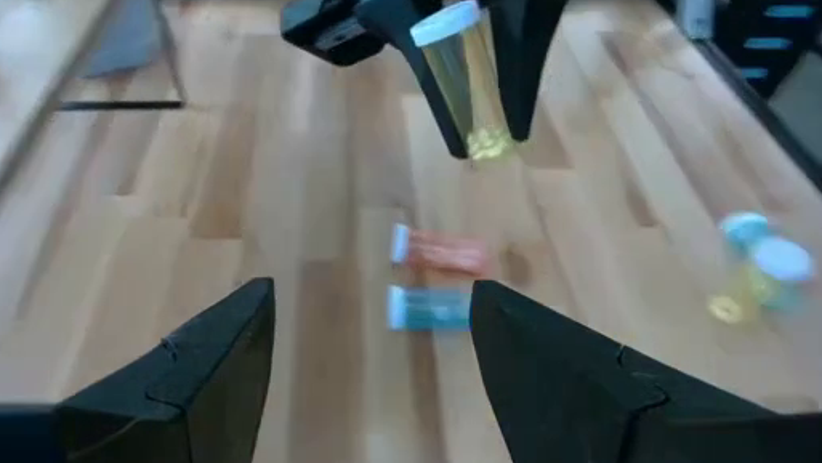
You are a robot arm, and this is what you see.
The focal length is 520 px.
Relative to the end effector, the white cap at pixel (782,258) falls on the right.
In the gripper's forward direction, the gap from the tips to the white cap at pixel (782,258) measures 0.165 m.
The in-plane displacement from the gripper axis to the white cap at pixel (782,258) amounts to 0.239 m to the right and 0.066 m down.
